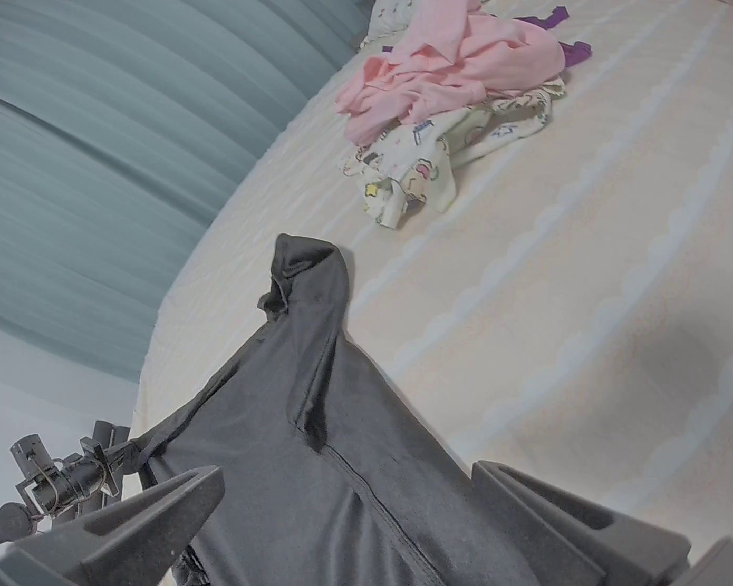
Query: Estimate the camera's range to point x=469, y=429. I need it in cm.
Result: Close to 14.8 centimetres.
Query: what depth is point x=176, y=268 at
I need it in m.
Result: The camera is 1.521 metres from point x=176, y=268.
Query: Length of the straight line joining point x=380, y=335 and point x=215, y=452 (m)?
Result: My estimate is 0.272 metres.
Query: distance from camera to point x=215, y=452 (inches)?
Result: It's about 11.1 inches away.
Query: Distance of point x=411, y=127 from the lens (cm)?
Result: Roughly 25.4 centimetres from the viewpoint.
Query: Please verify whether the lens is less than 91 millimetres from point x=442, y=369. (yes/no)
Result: no
